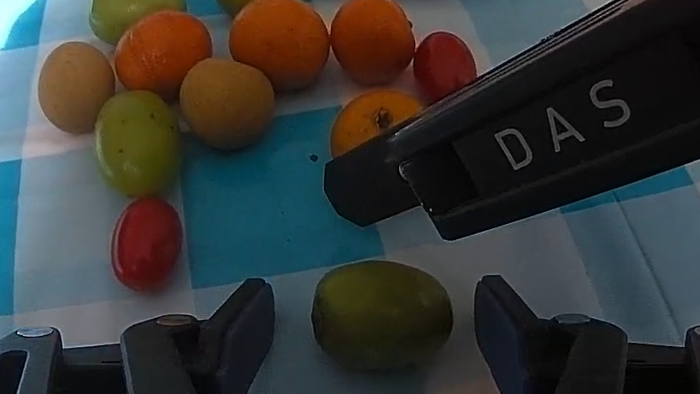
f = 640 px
How wide is the brownish-green fruit at [224, 97] where the fingers would close on it?
a) 0.061 m
b) 0.030 m
c) 0.014 m
d) 0.127 m
b)
the green fruit at [376, 314] how wide
a) 0.075 m
b) 0.034 m
b)
closer one? the brownish-green fruit at [224, 97] / the green fruit at [376, 314]
a) the green fruit
b) the brownish-green fruit
a)
